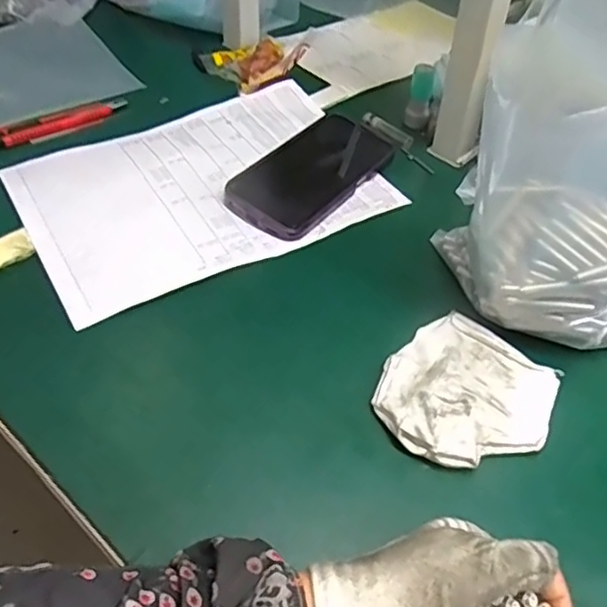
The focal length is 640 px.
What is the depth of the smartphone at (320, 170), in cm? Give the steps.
Opposite edges: (248, 222), (367, 127)
Physical size across the line of sight ~ 13.3 cm
Apparent size = sqrt((367 - 248)**2 + (222 - 127)**2) = 152 px
Distance = focal length * physical size / apparent size = 640 * 13.3 / 152 = 56.0 cm
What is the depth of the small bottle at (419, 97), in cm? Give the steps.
Opposite edges: (424, 63), (414, 130)
Physical size across the line of sight ~ 6.6 cm
Apparent size = sqrt((424 - 414)**2 + (130 - 63)**2) = 68 px
Distance = focal length * physical size / apparent size = 640 * 6.6 / 68 = 62.1 cm
